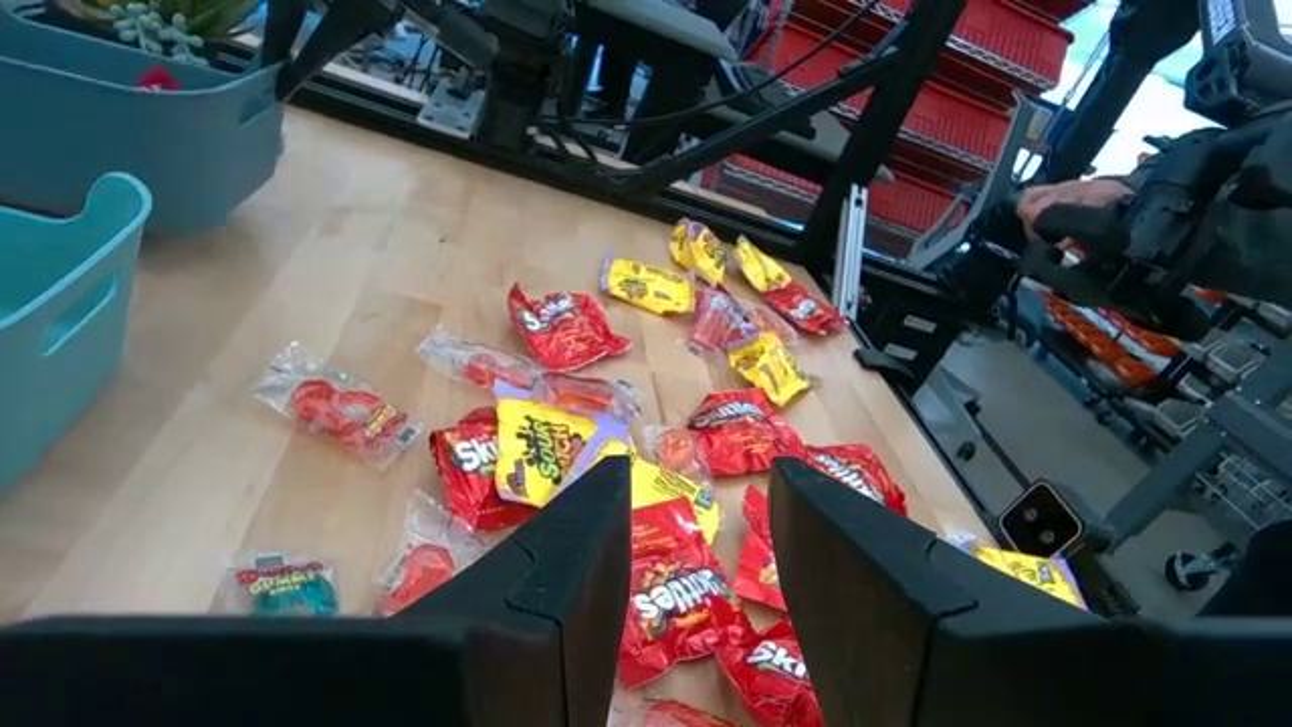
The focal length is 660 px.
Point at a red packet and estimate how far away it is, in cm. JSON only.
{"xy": [562, 324], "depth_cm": 42.8}
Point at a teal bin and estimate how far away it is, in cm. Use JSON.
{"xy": [55, 245], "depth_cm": 26.2}
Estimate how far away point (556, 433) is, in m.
0.33
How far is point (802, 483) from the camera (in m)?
0.09
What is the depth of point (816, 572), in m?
0.09
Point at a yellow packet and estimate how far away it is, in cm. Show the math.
Location: (764, 362)
Edges: (749, 342), (788, 401)
Span in the image = √((788 − 749)² + (401 − 342)²) = 71 px
True span ≈ 5.4 cm
Distance from the camera = focal length × true span ÷ span in the image = 660 × 5.4 ÷ 71 = 50.2 cm
